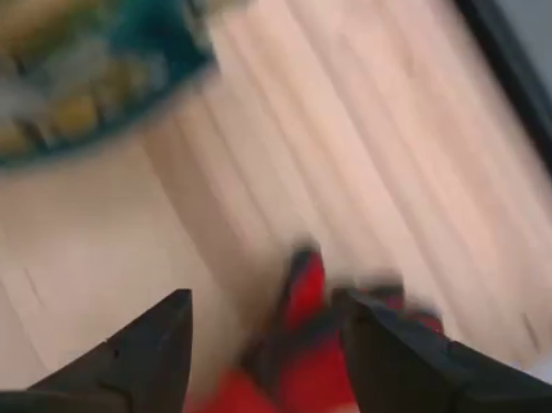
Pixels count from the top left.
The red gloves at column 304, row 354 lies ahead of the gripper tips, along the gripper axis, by nine centimetres.
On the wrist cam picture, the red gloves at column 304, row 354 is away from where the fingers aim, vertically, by eight centimetres down.
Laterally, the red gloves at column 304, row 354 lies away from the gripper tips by three centimetres right.
